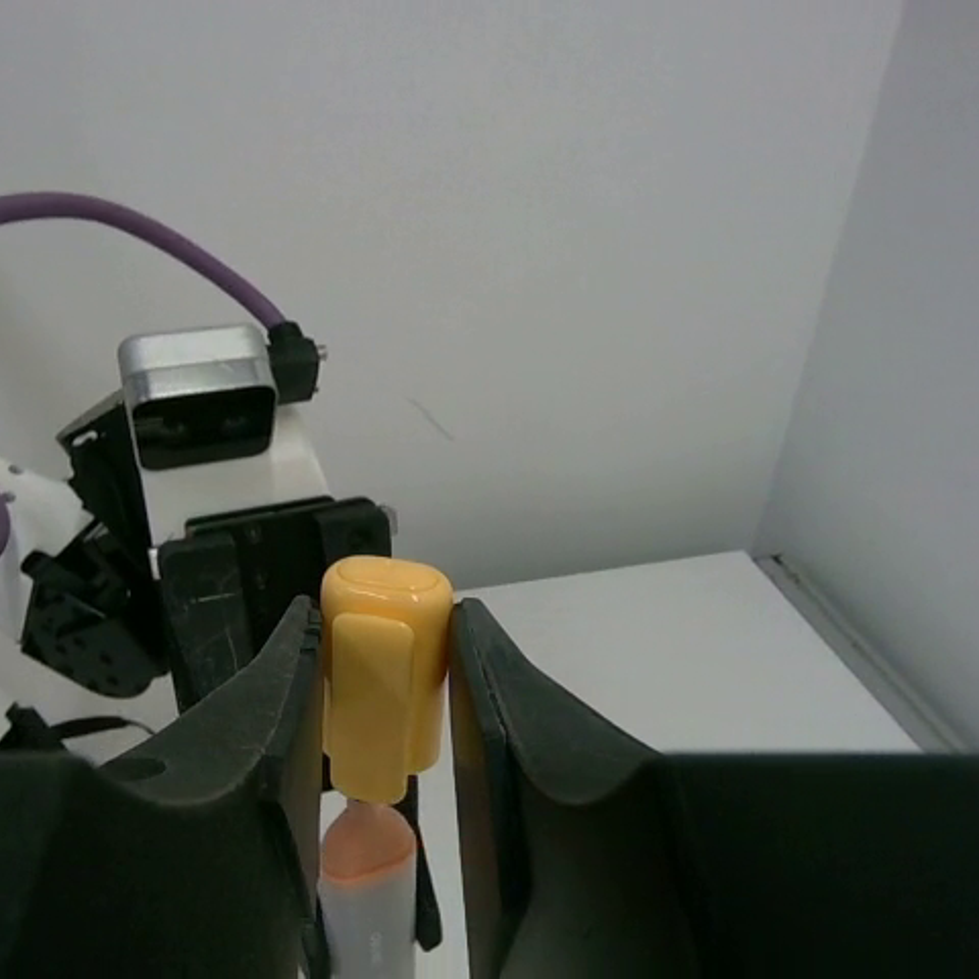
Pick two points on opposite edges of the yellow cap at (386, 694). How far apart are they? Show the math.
True size ~ 4.3 cm
Edge pixels: (386, 559), (386, 802)
Apparent size = 802 - 559 = 243 px
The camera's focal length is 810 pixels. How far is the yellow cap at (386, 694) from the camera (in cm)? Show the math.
Depth = focal length * true size / apparent size = 810 * 4.3 / 243 = 14.3 cm
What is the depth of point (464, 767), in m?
0.11
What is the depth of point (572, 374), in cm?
86.5
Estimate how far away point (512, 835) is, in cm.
7.1
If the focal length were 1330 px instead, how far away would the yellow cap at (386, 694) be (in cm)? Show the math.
Depth = focal length * true size / apparent size = 1330 * 4.3 / 243 = 23.5 cm
